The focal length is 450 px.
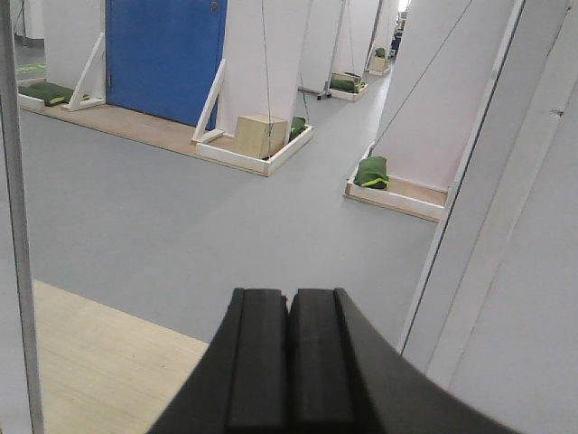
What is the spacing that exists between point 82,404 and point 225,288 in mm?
661

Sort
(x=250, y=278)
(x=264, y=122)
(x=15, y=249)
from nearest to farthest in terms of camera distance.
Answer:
1. (x=15, y=249)
2. (x=250, y=278)
3. (x=264, y=122)

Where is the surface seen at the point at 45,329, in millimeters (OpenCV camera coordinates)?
(-735, 386, 1386)

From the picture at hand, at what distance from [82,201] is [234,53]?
1.551m

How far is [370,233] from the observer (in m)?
2.356

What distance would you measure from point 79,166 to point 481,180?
2503mm

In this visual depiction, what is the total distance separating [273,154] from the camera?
3.053 m

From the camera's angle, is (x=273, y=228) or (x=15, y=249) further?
(x=273, y=228)

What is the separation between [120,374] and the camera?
4.167 ft

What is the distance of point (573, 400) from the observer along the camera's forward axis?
1.611 ft

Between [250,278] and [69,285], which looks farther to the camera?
[250,278]

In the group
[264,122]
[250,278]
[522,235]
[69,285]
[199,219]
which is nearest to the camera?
[522,235]

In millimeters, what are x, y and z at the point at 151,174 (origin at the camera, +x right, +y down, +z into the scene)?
(-774, -164, 2583)

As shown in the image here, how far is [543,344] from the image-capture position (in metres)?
0.482

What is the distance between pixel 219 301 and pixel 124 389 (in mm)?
490

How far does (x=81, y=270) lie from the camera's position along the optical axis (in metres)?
1.693

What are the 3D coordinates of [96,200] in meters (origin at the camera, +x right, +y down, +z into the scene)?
(-0.934, -0.016, 2.222)

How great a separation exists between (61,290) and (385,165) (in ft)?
6.655

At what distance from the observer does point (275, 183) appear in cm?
274.7

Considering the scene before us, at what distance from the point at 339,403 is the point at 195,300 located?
1.631m

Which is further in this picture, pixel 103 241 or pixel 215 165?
pixel 215 165

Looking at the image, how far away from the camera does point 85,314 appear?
4.827 ft

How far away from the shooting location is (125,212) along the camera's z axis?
2152 millimetres
